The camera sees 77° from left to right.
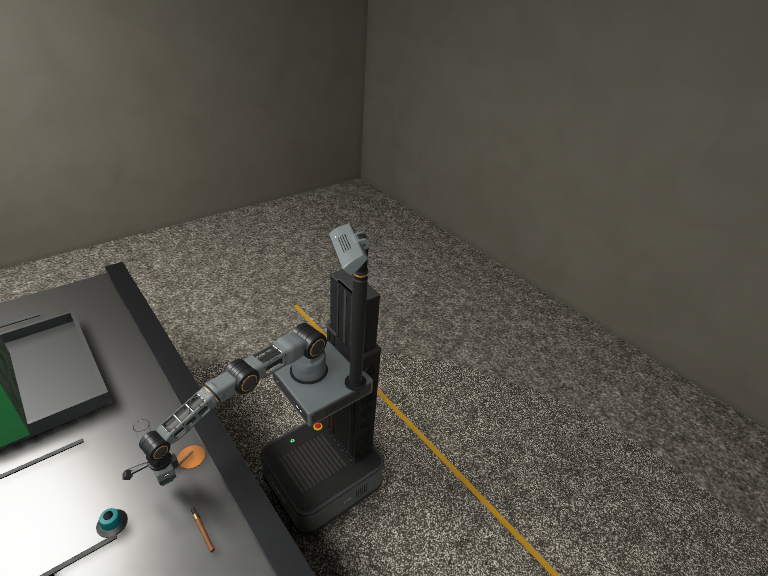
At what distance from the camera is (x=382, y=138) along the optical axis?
17.124ft

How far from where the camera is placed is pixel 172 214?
179.64 inches

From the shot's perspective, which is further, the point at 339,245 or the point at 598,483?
the point at 598,483

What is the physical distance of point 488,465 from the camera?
275.2 centimetres

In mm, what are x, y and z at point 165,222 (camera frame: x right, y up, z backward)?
(-2062, 618, -4560)

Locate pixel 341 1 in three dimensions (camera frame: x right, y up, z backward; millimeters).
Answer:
(-399, 2689, -4535)

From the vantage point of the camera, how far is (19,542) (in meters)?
1.487

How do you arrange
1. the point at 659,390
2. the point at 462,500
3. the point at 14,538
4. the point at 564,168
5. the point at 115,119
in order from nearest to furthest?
the point at 14,538
the point at 462,500
the point at 659,390
the point at 564,168
the point at 115,119

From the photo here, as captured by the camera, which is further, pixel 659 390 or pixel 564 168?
pixel 564 168

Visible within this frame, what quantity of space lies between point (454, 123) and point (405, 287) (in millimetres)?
1564

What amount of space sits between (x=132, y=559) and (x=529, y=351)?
2.787m

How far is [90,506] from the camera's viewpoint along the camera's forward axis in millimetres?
1590

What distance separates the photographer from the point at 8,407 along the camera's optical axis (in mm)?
984

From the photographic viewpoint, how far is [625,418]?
3095mm

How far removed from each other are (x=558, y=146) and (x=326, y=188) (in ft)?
8.921

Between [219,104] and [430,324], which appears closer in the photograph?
[430,324]

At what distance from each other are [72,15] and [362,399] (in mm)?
3403

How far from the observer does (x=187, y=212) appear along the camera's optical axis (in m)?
4.646

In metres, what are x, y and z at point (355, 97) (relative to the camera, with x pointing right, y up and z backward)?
(-0.305, 2.039, -5.170)

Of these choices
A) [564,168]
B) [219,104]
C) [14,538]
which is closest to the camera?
[14,538]

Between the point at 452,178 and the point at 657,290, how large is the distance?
204.3 cm

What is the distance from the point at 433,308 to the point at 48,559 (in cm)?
287.0

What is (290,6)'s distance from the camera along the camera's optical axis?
14.004ft
